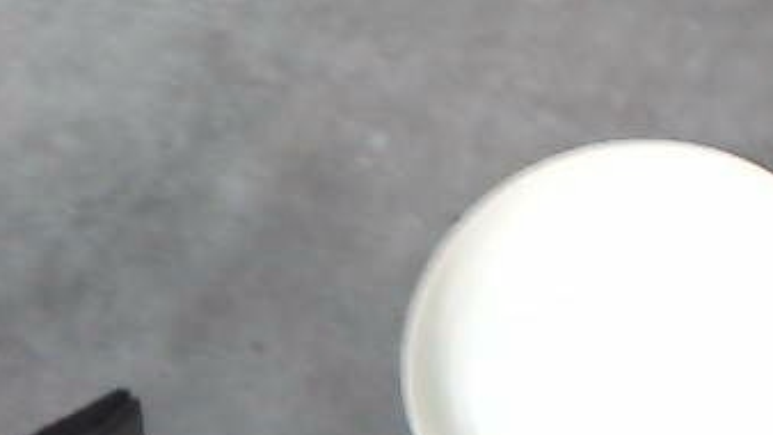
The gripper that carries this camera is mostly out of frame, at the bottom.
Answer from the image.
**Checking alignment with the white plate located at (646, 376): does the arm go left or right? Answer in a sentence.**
To line up with the white plate, the gripper must shift right.

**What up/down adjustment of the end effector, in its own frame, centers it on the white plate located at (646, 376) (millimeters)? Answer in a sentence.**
The up/down offset of the white plate located at (646, 376) from the tool axis, in the gripper frame, is 178 mm down.

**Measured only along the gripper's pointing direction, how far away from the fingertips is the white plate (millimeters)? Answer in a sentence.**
The fingertips would draw even with the white plate after a forward move of 290 mm.

